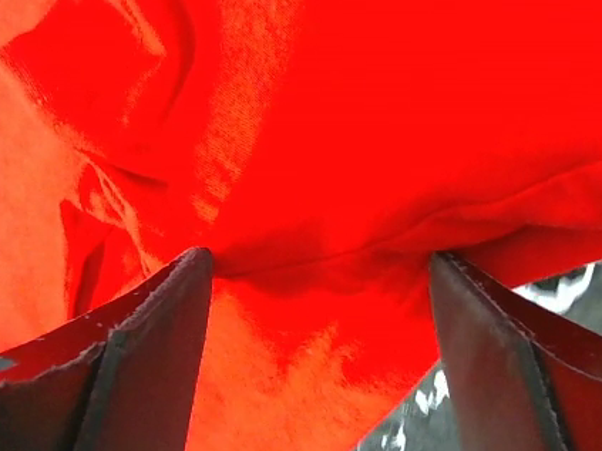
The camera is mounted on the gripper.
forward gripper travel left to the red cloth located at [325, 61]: 2.7 centimetres
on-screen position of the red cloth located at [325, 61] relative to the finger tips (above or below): above
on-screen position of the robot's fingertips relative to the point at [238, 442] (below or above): above
